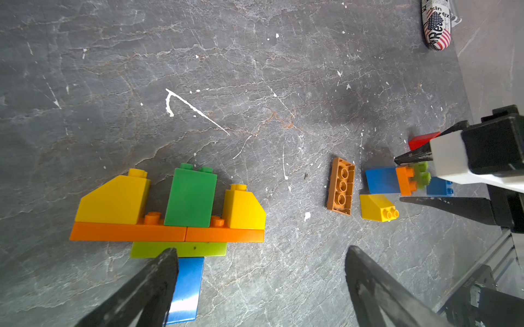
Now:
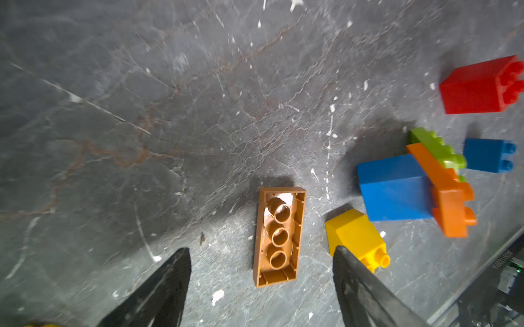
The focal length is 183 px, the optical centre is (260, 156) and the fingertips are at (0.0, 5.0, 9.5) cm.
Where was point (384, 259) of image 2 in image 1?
[396, 212]
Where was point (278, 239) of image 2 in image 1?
[342, 188]
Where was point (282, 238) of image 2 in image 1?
[343, 188]
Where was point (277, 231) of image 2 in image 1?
[341, 183]
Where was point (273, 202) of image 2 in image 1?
[340, 166]
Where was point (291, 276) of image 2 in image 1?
[347, 212]
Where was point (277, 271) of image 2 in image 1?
[341, 206]
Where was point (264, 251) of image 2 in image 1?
[335, 193]
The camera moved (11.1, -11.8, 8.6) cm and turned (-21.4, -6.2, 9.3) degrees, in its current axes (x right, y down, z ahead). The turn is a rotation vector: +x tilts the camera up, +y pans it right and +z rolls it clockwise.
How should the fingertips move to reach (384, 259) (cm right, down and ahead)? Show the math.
Match in image 1: (396, 212)
Lens distortion: small
Corrected for the turn = (396, 212) rotated by (21.4, 6.2, -9.3) degrees = (428, 118)
Shift in y = 118 − 259 = -141 px
Pixels from centre = 118 − 156 = -38 px
Depth = (focal length × move down − pixels from centre × move ahead) ÷ shift = (183 × (-11.8) − (-38) × 8.6) ÷ (-141) = (-2159.4 − (-326.8)) ÷ (-141) = -1832.6 ÷ (-141) = 13.0 cm
Right of the camera ≈ 8.8 cm
Down from the camera ≈ 6.9 cm
From the fingertips = (right, down, depth) − fingertips = (8.8, 6.9, 13.0) − (0.0, 5.0, 9.5) = (8.8, 1.9, 3.5) cm
Between the fingers? no
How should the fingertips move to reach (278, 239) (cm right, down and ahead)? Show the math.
Match in image 1: (342, 188)
Lens distortion: small
Corrected for the turn = (342, 188) rotated by (21.4, 6.2, -9.3) degrees = (368, 102)
Shift in y = 102 − 239 = -137 px
Pixels from centre = 102 − 156 = -54 px
Depth = (focal length × move down − pixels from centre × move ahead) ÷ shift = (183 × (-11.8) − (-54) × 8.6) ÷ (-137) = (-2159.4 − (-464.4)) ÷ (-137) = -1695 ÷ (-137) = 12.4 cm
Right of the camera ≈ 1.2 cm
Down from the camera ≈ 5.3 cm
From the fingertips = (right, down, depth) − fingertips = (1.2, 5.3, 12.4) − (0.0, 5.0, 9.5) = (1.2, 0.3, 2.9) cm
Between the fingers? no
